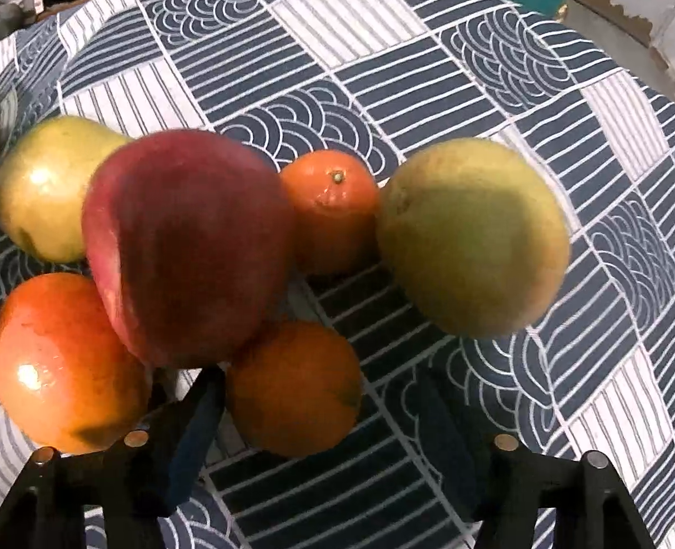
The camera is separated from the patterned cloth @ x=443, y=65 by 17.0 cm.
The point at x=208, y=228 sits 7.4 cm from the camera.
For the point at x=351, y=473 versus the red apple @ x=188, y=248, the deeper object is the point at x=351, y=473.
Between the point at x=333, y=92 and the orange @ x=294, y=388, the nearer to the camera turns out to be the orange @ x=294, y=388.
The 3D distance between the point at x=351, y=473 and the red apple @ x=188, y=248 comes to 9.9 cm.
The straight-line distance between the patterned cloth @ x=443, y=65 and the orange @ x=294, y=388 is 19.0 cm.
